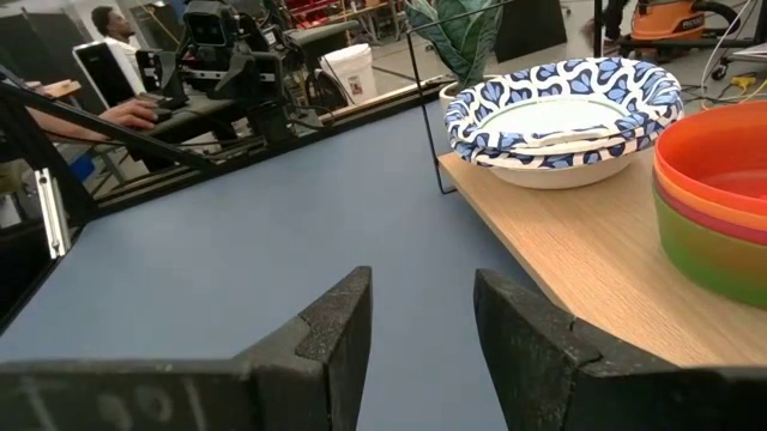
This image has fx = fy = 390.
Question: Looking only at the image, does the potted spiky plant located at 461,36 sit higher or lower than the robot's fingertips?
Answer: higher

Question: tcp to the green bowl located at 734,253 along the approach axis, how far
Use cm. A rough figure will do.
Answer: 6 centimetres

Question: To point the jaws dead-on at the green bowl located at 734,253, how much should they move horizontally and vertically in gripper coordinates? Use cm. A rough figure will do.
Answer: 15 centimetres right; 2 centimetres down

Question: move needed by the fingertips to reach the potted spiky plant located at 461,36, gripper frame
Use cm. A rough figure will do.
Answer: 8 centimetres right; 10 centimetres up; 43 centimetres forward

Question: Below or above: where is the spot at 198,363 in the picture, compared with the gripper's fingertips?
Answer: below

